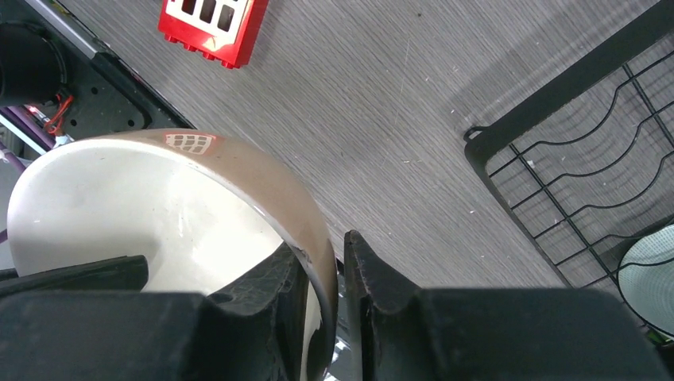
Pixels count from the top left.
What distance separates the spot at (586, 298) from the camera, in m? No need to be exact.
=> Approx. 0.03 metres.
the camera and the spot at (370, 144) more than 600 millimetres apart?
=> No.
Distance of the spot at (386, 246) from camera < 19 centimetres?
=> No.
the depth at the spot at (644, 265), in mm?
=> Approx. 292 millimetres.
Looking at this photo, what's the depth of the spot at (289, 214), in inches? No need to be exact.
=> Approx. 4 inches.
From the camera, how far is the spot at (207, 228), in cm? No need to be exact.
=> Approx. 16 centimetres.
